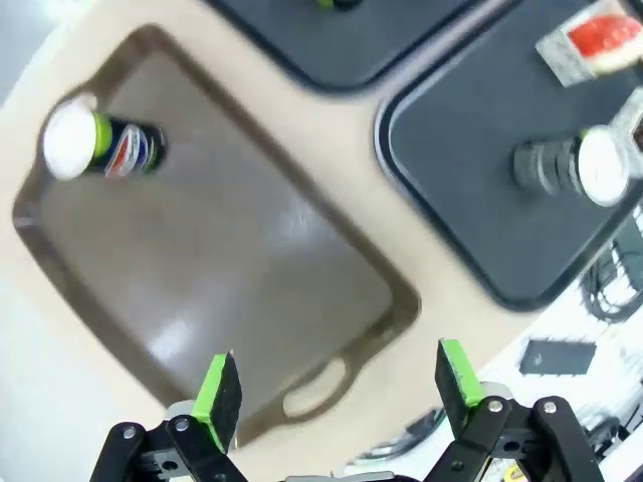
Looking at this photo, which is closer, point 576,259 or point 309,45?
point 309,45

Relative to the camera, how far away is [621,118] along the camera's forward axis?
0.903 feet

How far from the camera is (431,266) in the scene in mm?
330

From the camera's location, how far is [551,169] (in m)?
0.23

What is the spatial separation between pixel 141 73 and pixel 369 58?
0.22 metres

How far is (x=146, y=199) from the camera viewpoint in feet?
1.07

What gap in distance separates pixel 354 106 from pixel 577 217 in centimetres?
25.4

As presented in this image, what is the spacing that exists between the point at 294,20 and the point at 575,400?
0.75m

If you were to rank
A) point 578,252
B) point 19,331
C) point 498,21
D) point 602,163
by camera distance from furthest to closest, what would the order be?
point 19,331, point 578,252, point 498,21, point 602,163

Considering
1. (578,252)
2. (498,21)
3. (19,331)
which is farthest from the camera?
(19,331)

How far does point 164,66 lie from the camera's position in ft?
0.98

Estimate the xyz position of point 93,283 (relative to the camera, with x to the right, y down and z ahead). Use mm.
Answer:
(-252, 42, 349)

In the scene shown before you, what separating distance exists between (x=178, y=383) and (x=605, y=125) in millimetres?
551

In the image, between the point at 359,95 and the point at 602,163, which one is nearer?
the point at 602,163

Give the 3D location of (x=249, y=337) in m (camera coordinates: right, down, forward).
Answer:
(-0.071, 0.091, 0.351)

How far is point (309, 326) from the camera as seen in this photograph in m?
0.34

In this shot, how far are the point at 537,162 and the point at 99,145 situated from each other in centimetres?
32.7

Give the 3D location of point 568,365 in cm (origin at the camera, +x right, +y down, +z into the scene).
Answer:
(41.9, 20.2, 49.5)

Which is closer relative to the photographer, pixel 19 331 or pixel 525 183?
pixel 525 183

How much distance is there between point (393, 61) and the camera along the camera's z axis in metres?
0.29

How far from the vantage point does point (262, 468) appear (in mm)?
394

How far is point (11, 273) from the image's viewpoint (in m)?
0.36

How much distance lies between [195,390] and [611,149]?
450mm
